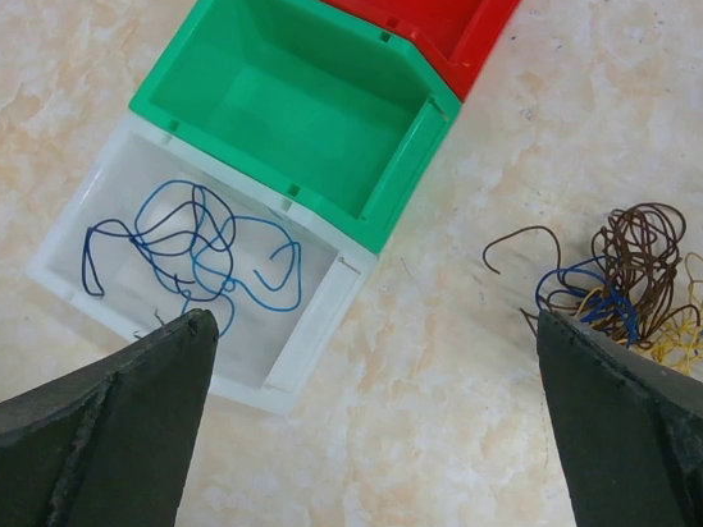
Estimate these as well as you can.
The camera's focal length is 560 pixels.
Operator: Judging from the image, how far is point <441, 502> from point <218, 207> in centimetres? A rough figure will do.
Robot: Measured in 3D, the distance from point <441, 502> to point <218, 207> is 26 cm.
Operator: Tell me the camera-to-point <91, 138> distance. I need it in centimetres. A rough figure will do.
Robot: Along the camera's viewing axis, point <91, 138> is 44 cm out.
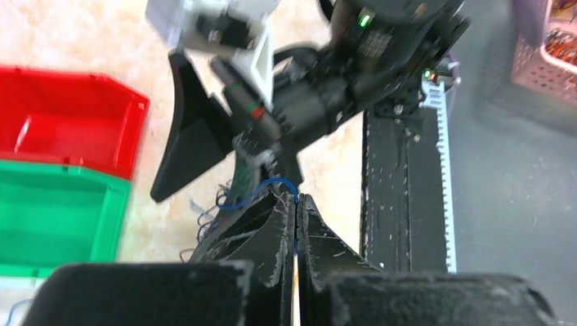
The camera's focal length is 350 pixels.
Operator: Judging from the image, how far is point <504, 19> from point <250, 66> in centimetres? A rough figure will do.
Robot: Measured in 3D, the distance from point <504, 19> to point <250, 66> is 64 cm.
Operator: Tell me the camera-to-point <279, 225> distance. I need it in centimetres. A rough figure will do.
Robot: Along the camera's viewing axis, point <279, 225> is 10 cm out.
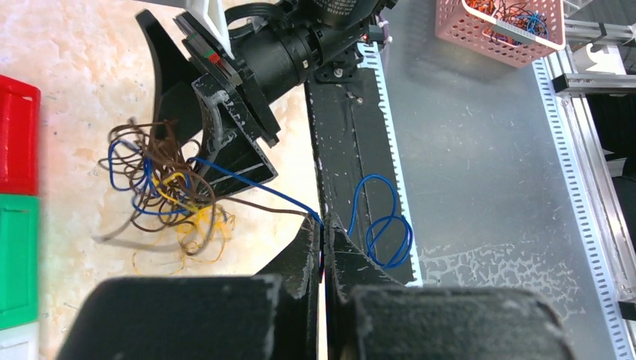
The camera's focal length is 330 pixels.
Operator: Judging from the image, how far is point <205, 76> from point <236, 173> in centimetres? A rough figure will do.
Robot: Measured in 3D, the distance from point <205, 76> to point <236, 173> is 8 cm.
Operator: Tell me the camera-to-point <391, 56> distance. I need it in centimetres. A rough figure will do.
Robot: Along the camera's viewing axis, point <391, 56> is 54 cm out.
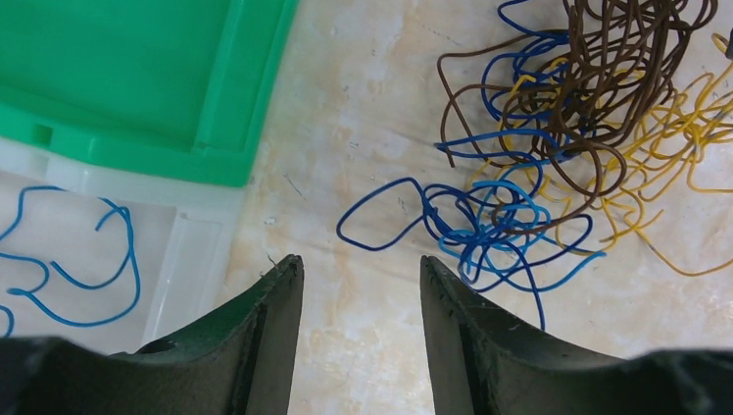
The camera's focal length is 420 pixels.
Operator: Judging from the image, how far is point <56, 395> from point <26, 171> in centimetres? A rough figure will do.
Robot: Measured in 3D, the distance from point <56, 395> to point <26, 171> is 14 cm.
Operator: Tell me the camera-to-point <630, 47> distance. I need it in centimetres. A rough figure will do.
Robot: Along the camera's viewing axis, point <630, 47> is 19 cm out.
